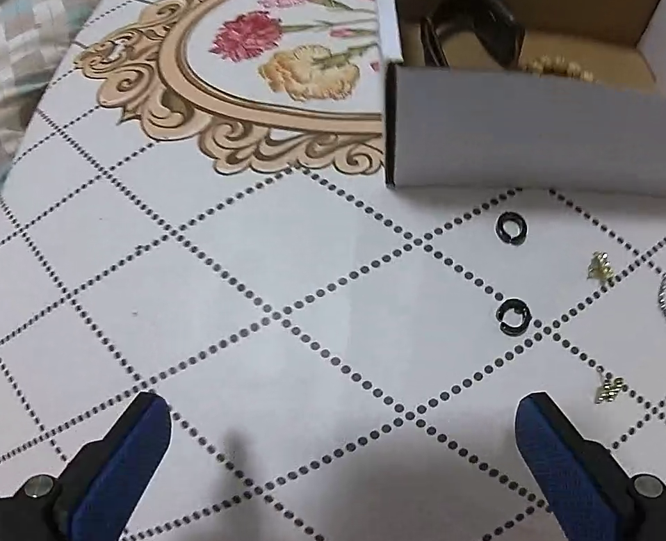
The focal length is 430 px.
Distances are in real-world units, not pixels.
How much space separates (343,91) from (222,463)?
0.588 feet

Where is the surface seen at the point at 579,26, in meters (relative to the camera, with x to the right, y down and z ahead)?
(0.149, -0.149, 0.197)

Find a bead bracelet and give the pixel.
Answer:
(560, 65)

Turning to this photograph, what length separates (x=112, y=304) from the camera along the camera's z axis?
175 millimetres

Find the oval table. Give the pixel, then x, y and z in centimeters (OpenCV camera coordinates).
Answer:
[213, 287], at (-5.0, 0.7, 17.3)

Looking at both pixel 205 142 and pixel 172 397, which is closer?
pixel 172 397

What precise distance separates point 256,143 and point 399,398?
132 mm

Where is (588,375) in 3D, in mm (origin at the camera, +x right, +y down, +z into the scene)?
(102, 42, 145)

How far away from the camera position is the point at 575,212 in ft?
0.553

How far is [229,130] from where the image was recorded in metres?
0.201

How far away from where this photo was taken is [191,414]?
0.512 feet

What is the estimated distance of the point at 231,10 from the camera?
239mm

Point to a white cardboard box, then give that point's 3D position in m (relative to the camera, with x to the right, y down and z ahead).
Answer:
(560, 131), at (0.083, -0.051, 0.134)

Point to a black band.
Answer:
(468,22)

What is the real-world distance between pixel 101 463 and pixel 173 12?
29.0 centimetres

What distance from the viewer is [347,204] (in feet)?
0.590

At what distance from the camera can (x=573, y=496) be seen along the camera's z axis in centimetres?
7.4

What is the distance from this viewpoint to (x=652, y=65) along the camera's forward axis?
0.615 feet

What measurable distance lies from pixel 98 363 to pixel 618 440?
22.3cm

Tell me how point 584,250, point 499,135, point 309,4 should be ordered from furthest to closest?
1. point 309,4
2. point 584,250
3. point 499,135

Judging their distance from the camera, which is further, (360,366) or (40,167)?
(40,167)
